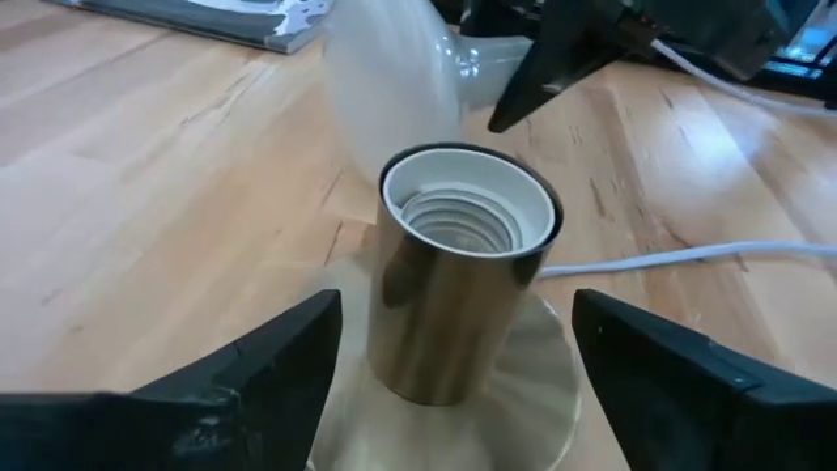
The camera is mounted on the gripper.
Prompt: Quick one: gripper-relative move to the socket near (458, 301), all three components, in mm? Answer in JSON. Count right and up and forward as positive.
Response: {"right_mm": -1, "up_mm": 6, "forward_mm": -5}

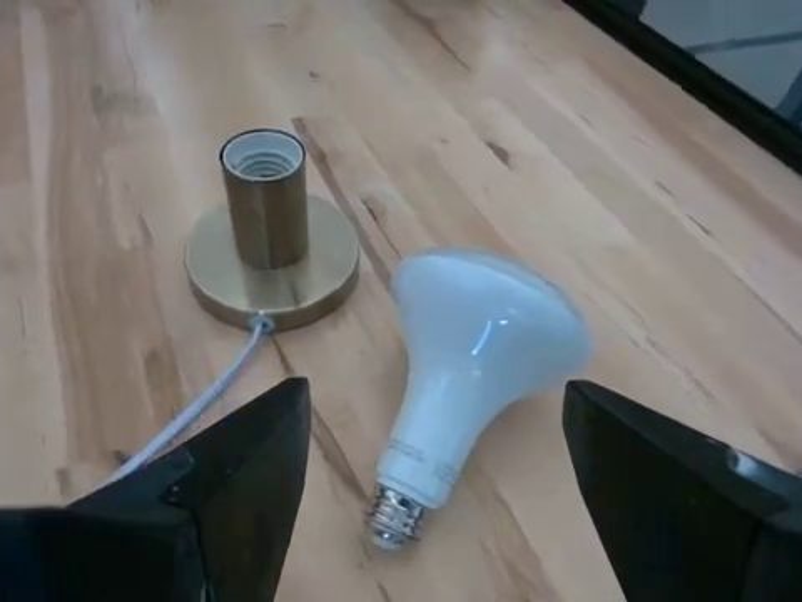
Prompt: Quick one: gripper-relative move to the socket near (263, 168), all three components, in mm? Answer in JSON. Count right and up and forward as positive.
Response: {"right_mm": -70, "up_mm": 27, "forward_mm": 163}

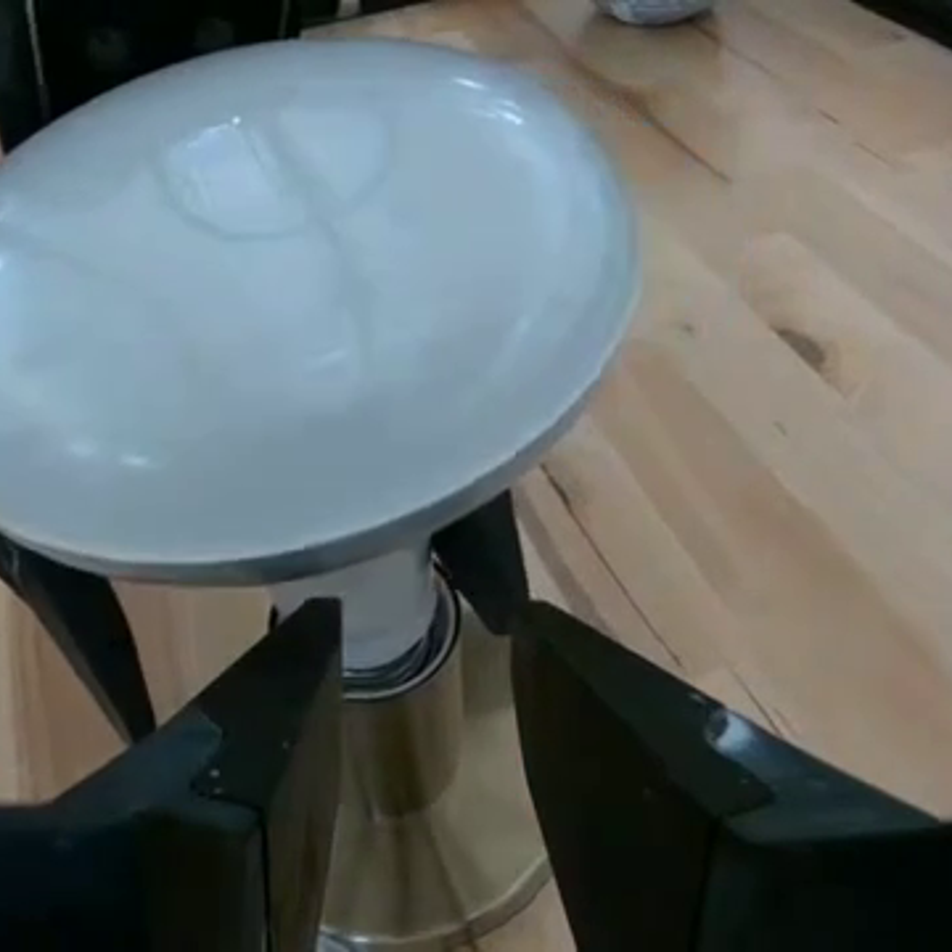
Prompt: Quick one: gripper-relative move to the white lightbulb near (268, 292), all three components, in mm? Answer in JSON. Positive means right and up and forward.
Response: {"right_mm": -21, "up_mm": 41, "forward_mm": 12}

